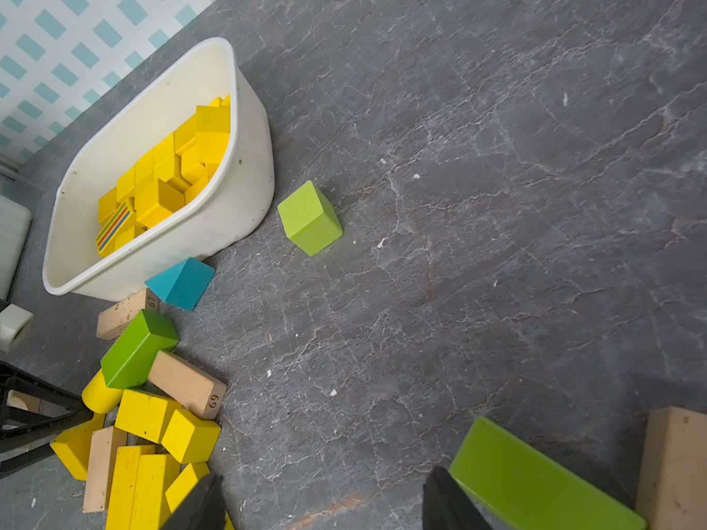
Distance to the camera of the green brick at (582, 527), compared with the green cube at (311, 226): closer.
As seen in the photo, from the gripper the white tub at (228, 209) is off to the left.
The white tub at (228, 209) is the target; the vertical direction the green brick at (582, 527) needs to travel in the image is up.
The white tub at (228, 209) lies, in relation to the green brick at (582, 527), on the left side of it in the image.
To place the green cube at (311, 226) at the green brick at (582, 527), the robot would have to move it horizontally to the right in the image.
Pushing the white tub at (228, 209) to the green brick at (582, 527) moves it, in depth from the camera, closer
